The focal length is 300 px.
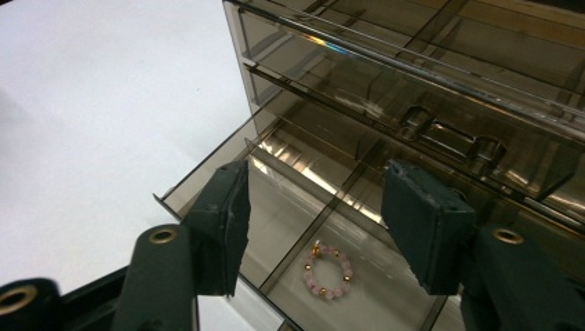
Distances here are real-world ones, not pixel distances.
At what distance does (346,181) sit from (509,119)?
4.45 inches

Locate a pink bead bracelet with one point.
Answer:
(326, 271)

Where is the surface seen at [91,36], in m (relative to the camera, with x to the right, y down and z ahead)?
(-0.218, -0.140, 0.324)

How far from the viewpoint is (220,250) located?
0.230 feet

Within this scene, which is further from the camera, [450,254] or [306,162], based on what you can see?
[306,162]

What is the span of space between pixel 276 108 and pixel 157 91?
0.14m

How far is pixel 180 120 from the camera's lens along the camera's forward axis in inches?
9.51

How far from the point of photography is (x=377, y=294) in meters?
0.16

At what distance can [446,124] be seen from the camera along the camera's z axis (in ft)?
0.35

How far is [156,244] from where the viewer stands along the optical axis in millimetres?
63

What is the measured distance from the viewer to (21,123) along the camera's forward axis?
9.98 inches

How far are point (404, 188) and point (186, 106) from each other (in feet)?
0.69

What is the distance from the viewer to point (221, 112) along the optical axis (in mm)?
243

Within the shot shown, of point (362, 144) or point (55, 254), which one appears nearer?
point (362, 144)

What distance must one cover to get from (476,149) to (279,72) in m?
0.10

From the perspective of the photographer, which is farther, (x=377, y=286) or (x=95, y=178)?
(x=95, y=178)

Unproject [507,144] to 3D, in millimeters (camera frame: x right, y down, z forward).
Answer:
(70, -7, 97)

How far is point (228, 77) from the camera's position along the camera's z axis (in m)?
0.27
